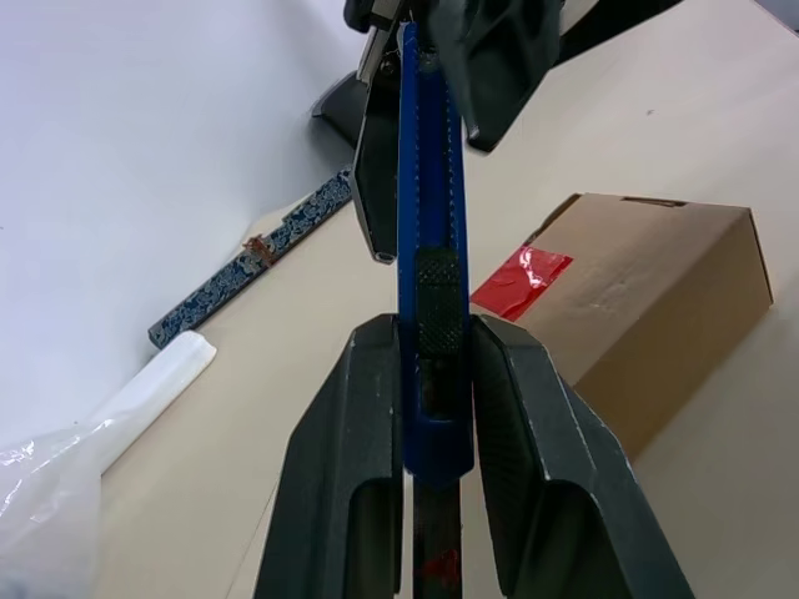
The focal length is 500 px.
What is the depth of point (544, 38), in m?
0.090
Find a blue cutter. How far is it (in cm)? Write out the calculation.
Position in the image: (431, 236)
Edge pixels: (397, 255), (467, 253)
Size in pixels = √((467 - 397)² + (255 - 253)²) = 70 px
Physical size ≈ 1.4 cm
Distance = focal length × physical size / size in pixels = 500 × 1.4 / 70 = 10.0 cm
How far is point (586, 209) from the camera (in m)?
0.238
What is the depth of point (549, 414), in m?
0.065
